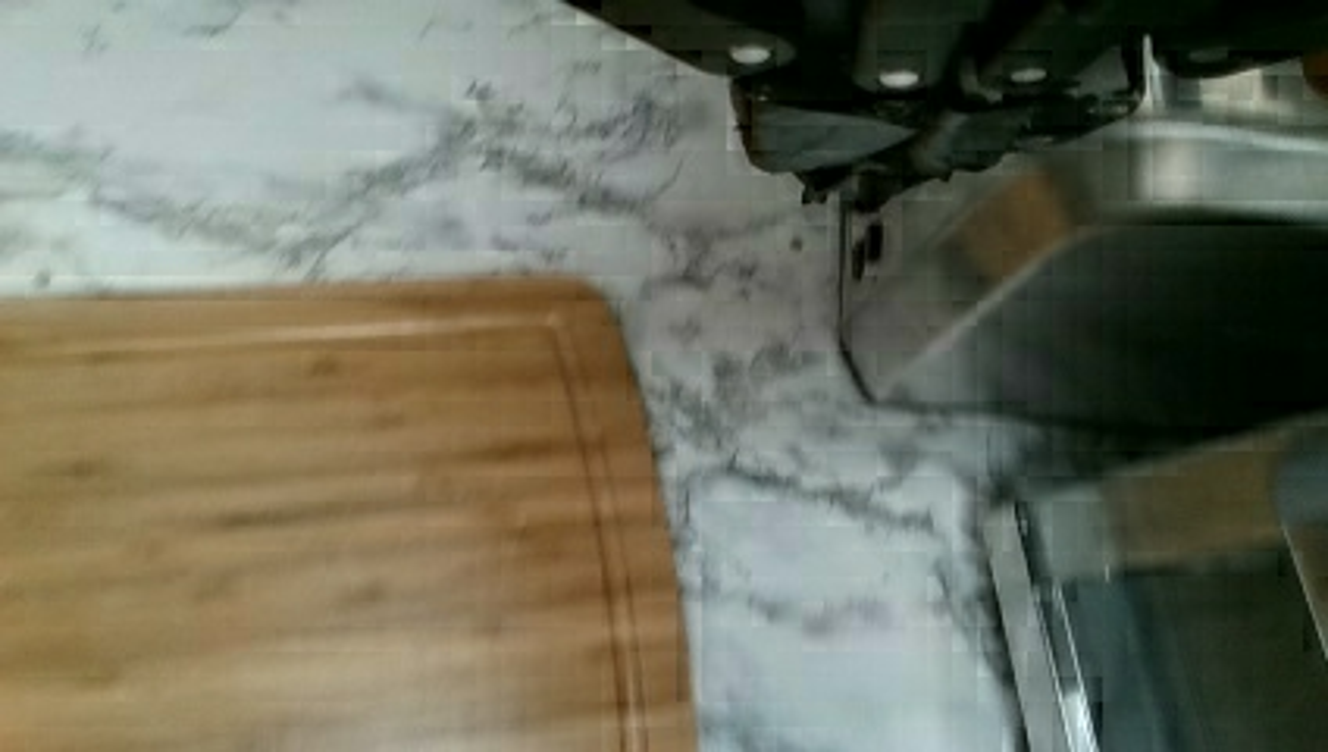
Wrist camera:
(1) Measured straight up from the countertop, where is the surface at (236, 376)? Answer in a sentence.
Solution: Its height is 1.8 centimetres.
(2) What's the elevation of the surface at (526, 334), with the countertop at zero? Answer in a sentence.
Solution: Its height is 1.7 centimetres.
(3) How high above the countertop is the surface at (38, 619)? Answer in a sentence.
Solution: Its height is 2.0 centimetres.
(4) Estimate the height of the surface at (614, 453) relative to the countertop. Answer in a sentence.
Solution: It's 1.8 centimetres up.
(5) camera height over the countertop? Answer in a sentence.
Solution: It's 36.7 centimetres up.
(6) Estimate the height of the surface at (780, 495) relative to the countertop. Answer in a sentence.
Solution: Its height is 0.0 centimetres.
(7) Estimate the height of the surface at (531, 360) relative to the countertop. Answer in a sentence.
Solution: It's 1.8 centimetres up.
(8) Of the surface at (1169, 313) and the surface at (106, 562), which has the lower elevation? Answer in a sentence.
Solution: It's the surface at (106, 562).
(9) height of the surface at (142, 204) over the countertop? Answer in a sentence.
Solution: It's 0.0 centimetres up.
